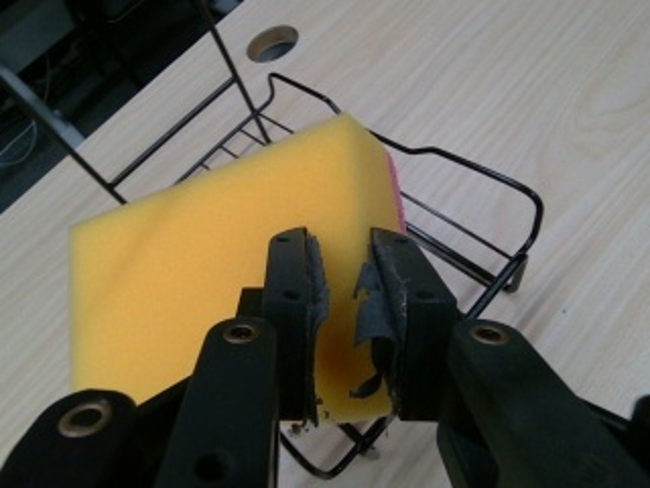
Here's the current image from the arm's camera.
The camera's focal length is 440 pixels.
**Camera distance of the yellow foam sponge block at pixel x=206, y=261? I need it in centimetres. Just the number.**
13.2

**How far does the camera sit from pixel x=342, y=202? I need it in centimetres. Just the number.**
11.9

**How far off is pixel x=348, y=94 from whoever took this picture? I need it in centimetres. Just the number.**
33.1

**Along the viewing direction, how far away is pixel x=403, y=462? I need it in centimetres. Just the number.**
20.3

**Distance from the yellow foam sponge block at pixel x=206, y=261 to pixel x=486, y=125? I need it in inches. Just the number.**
8.7

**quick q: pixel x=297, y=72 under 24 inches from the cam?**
yep

